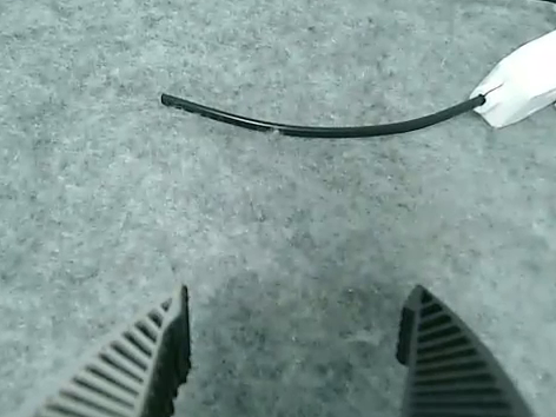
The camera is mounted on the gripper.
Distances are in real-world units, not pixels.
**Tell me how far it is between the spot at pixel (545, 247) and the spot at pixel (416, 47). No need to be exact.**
10cm

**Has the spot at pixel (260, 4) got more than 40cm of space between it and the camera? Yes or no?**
no

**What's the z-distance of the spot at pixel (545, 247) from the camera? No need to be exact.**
21cm

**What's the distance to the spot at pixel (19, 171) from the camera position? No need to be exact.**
18cm

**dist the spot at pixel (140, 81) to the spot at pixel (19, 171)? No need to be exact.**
6cm

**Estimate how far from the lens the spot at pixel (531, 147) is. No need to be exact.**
23cm

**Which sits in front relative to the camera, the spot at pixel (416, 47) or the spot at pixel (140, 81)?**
the spot at pixel (140, 81)

